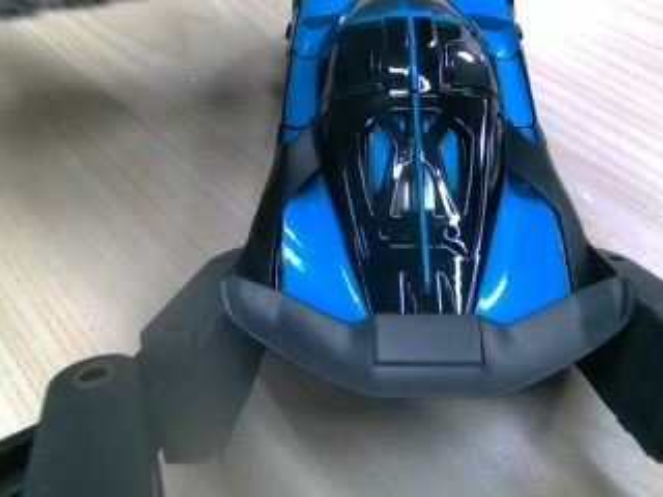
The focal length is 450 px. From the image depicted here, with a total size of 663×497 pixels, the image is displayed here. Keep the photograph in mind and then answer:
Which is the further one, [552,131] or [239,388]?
[552,131]

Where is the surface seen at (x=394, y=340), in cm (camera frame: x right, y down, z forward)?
(0.9, 1.3, 6.1)

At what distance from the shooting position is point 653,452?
6.4cm

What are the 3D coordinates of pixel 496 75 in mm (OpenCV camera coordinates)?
(35, -37, 92)

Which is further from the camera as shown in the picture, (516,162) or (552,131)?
(552,131)

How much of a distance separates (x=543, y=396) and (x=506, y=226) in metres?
0.045

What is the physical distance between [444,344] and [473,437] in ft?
0.141

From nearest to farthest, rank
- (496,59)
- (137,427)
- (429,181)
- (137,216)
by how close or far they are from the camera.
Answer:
(137,427)
(429,181)
(496,59)
(137,216)

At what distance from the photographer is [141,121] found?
14.7 centimetres

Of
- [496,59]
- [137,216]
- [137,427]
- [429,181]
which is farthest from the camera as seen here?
[137,216]

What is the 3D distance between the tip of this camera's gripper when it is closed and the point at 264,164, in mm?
54

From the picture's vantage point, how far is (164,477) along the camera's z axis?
0.283 feet

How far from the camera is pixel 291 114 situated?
9.8 cm

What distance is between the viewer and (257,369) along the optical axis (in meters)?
0.097

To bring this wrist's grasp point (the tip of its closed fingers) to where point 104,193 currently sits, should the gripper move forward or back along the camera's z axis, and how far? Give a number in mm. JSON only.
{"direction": "forward", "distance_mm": 22}

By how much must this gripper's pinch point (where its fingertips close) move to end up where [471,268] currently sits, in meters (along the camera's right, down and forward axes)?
(0.003, -0.003, -0.041)

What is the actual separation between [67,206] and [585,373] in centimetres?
14.0

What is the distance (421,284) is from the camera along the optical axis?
7.0 cm

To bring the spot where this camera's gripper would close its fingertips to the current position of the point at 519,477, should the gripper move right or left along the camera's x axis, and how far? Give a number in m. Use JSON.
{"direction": "right", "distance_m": 0.018}

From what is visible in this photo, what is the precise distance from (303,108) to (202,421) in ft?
0.211

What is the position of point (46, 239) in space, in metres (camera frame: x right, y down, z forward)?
(-0.076, -0.003, 0.127)

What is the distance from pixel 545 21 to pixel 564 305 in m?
0.139

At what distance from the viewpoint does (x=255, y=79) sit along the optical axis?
0.503 ft

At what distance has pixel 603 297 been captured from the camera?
0.065 m

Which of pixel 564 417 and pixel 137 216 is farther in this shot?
pixel 137 216

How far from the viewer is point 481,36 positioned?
10.0cm

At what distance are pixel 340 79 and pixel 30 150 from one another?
0.108 m
